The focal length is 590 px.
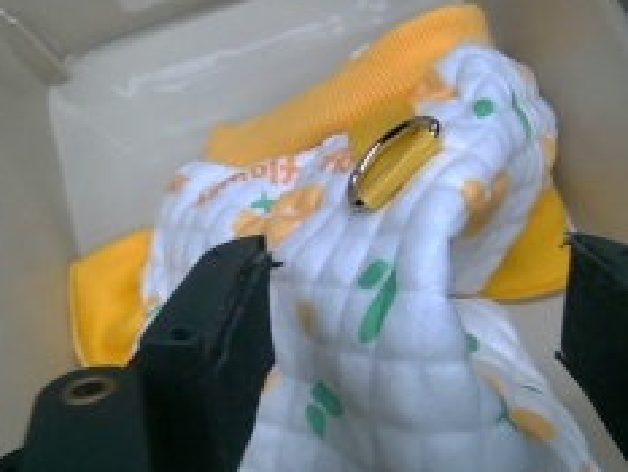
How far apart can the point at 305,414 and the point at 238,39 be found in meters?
0.170

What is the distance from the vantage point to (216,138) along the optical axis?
20.1 centimetres

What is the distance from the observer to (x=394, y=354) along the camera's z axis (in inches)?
3.96

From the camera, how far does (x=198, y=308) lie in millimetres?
79

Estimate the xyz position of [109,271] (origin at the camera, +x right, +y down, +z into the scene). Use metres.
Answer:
(-0.070, 0.012, 0.207)

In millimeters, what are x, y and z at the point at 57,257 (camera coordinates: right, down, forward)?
(-88, 8, 210)

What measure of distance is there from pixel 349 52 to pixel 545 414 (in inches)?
6.67

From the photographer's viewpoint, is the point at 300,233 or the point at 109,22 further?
the point at 109,22

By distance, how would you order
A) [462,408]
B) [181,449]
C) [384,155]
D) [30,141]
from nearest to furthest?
[181,449] → [462,408] → [384,155] → [30,141]

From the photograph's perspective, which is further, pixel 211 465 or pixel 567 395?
pixel 567 395

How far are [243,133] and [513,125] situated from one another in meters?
0.090

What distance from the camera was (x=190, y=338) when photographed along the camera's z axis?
72 millimetres

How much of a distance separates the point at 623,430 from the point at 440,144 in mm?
64

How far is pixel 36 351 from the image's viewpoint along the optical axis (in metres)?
0.177

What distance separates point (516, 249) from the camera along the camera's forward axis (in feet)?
0.637

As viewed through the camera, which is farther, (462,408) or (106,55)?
(106,55)

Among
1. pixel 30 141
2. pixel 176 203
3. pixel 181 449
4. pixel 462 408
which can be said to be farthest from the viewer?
pixel 30 141

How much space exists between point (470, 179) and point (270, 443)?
2.89 inches

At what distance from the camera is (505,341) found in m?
0.150

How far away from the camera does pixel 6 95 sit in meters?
0.217

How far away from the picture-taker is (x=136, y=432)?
0.195 feet

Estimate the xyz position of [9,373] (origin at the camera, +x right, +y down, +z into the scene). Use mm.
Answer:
(-82, 37, 163)

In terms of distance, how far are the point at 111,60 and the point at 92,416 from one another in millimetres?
215
